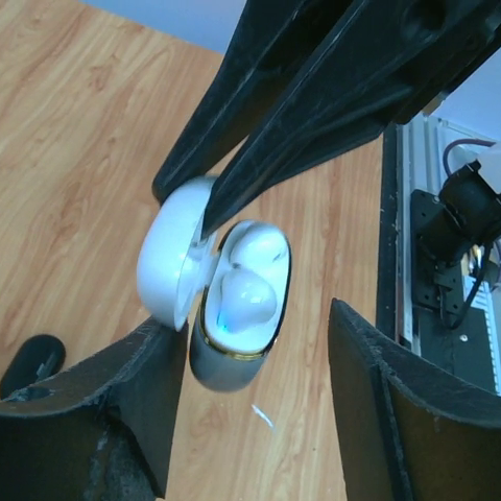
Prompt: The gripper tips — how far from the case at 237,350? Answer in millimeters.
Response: 38 mm.

